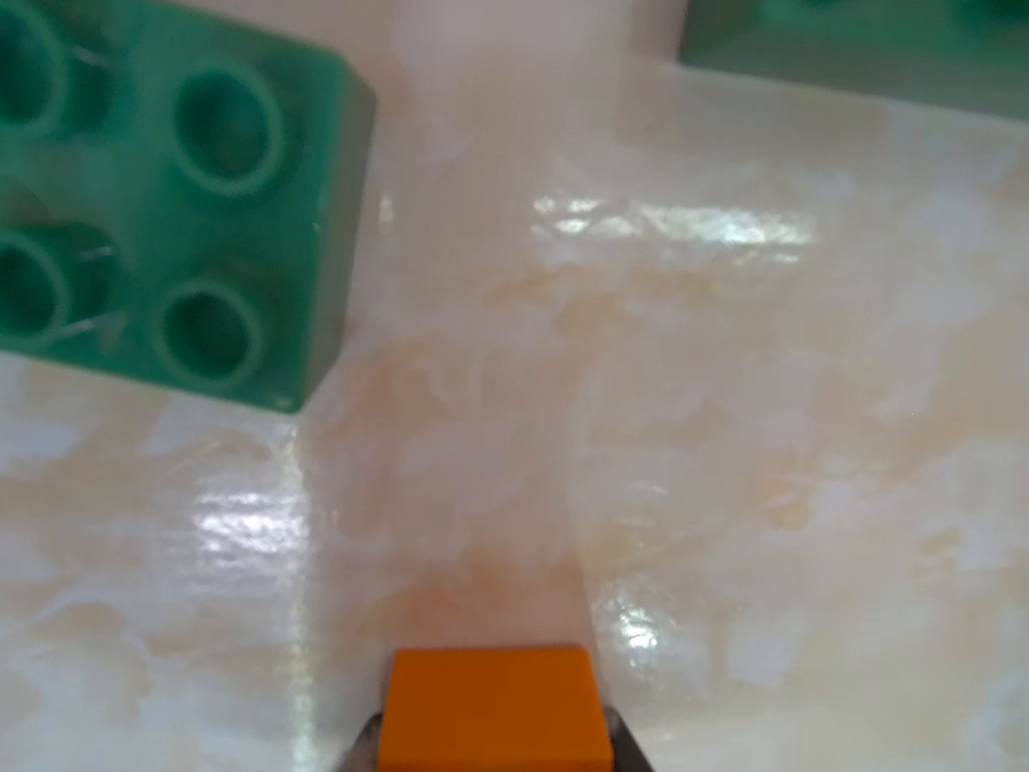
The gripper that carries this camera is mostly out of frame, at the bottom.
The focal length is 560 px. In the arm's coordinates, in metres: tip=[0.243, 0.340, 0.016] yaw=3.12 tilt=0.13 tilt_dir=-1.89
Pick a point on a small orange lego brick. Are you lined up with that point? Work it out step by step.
Small orange lego brick: at (497, 704)
Going straight down, the gripper lands at: (486, 751)
Error right in the picture: about 0.001 m
Error up in the picture: about 0.016 m
Picture right, in the arm's axes = (cos(yaw), sin(yaw)) = (cos(3.12), sin(3.12)) = (-1.000, 0.022)
Picture up, in the arm's axes = (-sin(yaw), cos(yaw)) = (-0.022, -1.000)
Move = error right * picture right + error up * picture up = 0.001 * (-1.000, 0.022) + 0.016 * (-0.022, -1.000) = (-0.001, -0.016) m
Target = tip + move = (0.243, 0.340) + (-0.001, -0.016) = (0.242, 0.324) m
Length of the move = sqrt((-0.001)^2 + (-0.016)^2) = 0.016 m
Lined up (within 0.02 m)? 0.016 < 0.02, so yes
